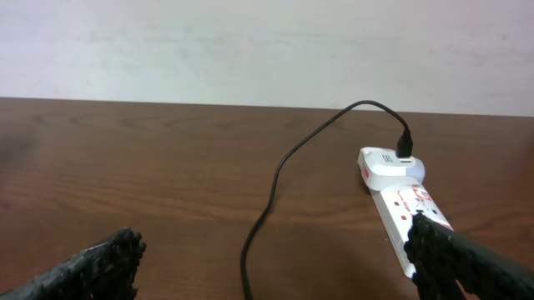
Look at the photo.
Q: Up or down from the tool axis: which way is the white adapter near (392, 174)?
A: down
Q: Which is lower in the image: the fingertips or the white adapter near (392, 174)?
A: the fingertips
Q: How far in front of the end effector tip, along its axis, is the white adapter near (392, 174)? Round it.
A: 0.21 metres
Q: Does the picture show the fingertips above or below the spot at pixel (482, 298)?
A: above
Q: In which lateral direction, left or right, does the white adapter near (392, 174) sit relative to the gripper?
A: right
